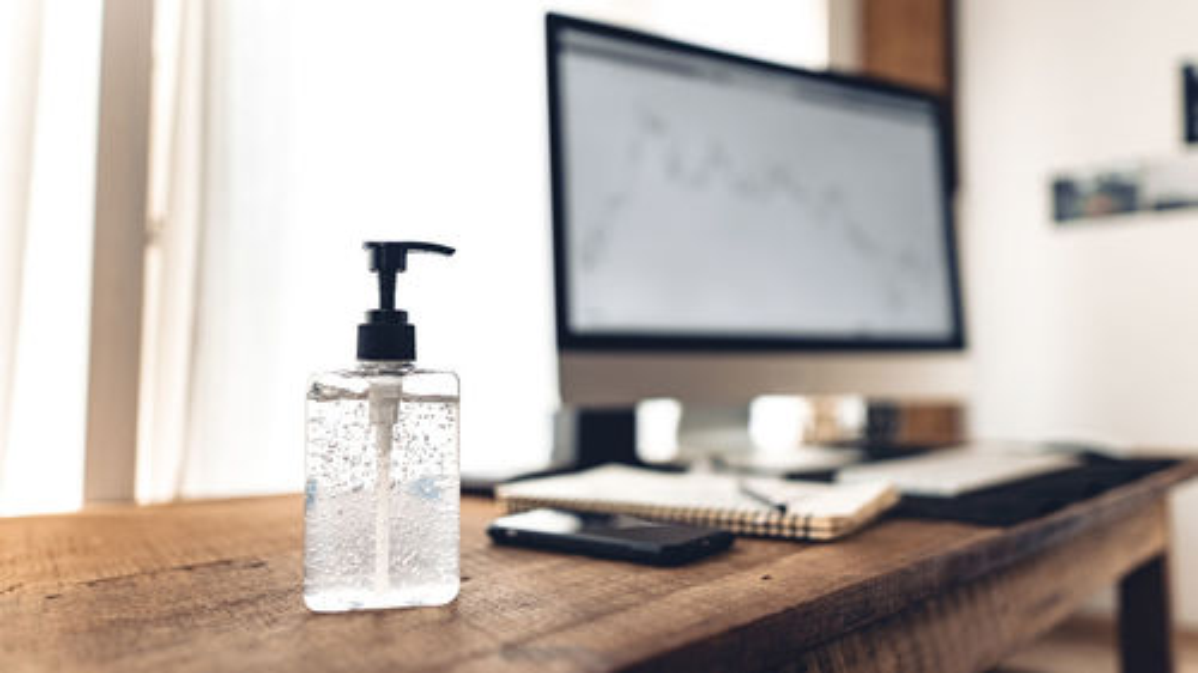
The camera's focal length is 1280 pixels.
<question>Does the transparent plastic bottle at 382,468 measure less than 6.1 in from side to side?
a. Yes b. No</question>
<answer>a.</answer>
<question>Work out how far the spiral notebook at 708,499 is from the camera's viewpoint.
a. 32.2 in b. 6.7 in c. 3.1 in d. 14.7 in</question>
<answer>a.</answer>
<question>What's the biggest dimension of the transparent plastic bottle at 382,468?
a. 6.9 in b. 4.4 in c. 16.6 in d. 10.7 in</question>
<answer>a.</answer>
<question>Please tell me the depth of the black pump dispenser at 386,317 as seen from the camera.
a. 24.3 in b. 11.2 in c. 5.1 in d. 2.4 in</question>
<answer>a.</answer>
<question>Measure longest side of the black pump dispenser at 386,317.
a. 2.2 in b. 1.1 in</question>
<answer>a.</answer>
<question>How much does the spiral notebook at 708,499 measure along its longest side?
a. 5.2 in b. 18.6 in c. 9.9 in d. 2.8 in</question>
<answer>c.</answer>
